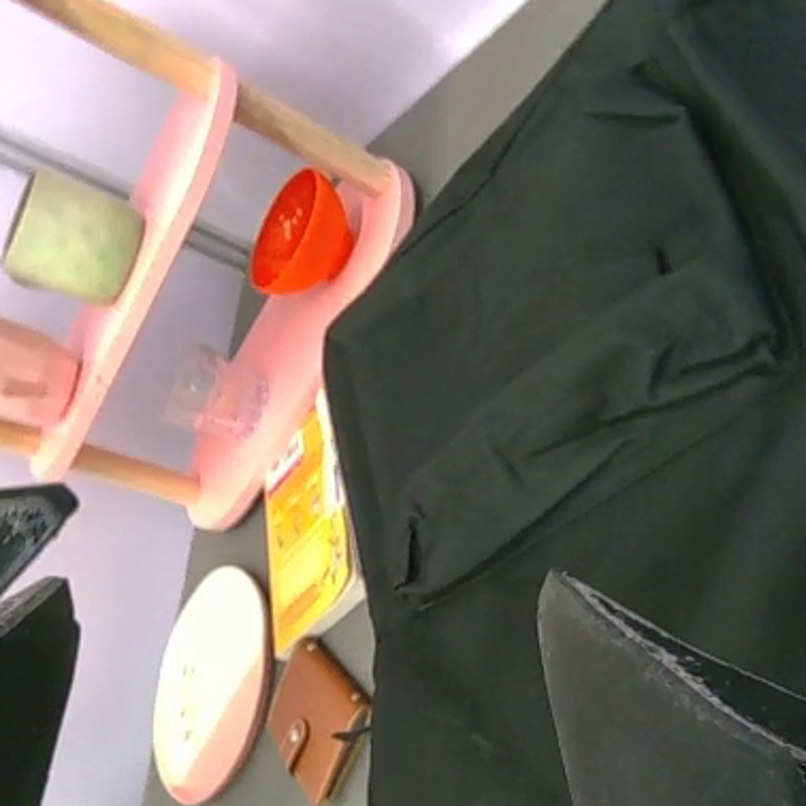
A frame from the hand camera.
jaw tips to the bag at pixel (698, 286) forward along the gripper's pointing direction	17.2cm
the bag at pixel (698, 286) sideways correction	Right 14.1cm
